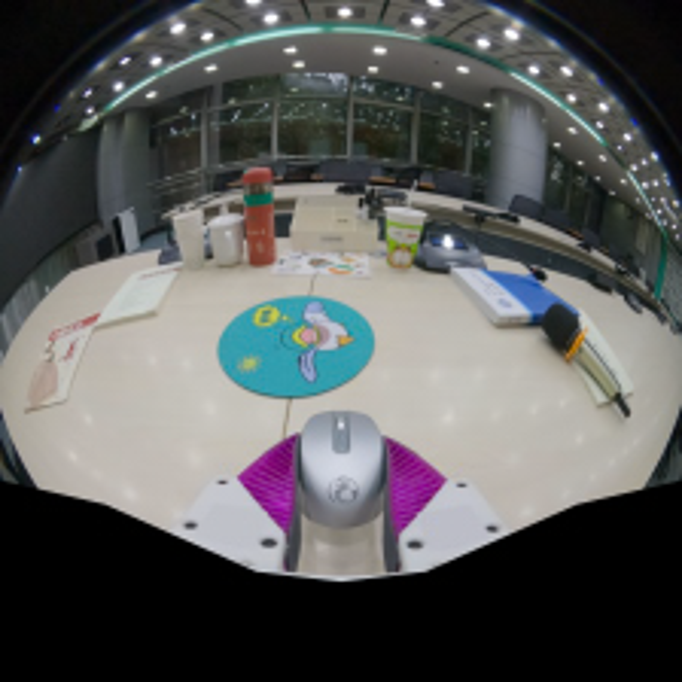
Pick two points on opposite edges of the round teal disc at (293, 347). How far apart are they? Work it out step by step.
Actual size ≈ 21.0 cm
Endpoints: (220, 347), (372, 347)
Size in pixels = 372 − 220 = 152 px
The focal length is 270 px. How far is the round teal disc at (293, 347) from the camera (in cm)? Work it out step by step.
Distance from the camera = focal length × actual size ÷ size in pixels = 270 × 21.0 ÷ 152 = 37.3 cm
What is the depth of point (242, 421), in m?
0.26
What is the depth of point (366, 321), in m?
0.40
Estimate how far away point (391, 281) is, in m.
0.53
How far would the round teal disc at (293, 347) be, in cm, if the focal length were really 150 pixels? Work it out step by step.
Distance from the camera = focal length × actual size ÷ size in pixels = 150 × 21.0 ÷ 152 = 20.7 cm
